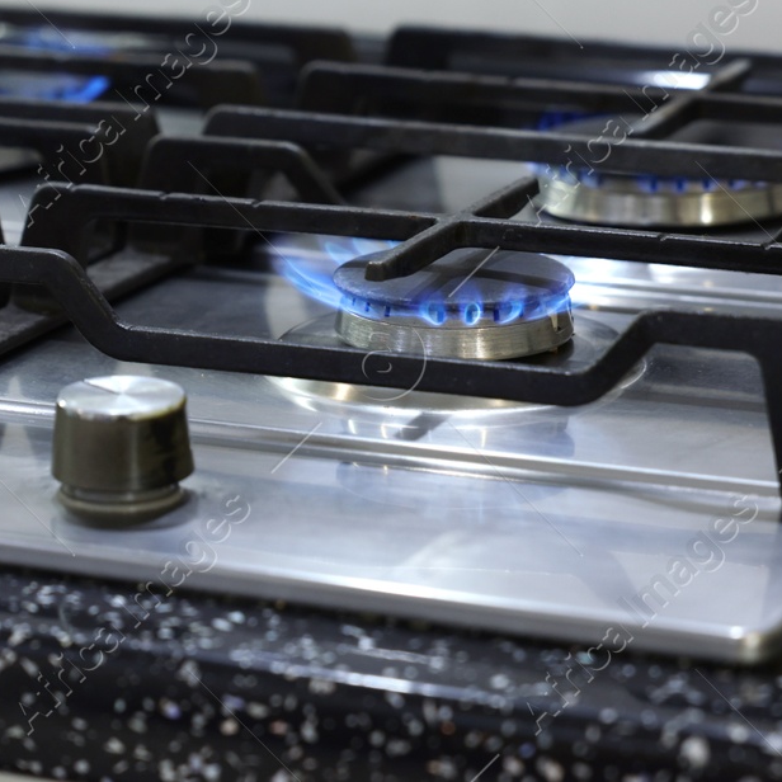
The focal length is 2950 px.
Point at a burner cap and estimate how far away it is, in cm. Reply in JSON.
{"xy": [674, 188], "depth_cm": 94.8}
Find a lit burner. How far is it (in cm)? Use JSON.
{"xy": [447, 304], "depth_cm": 81.1}
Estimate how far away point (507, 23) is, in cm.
112.1
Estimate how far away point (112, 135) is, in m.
0.960
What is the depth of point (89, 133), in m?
0.958
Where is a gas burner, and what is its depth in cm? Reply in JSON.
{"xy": [430, 405], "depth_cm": 79.4}
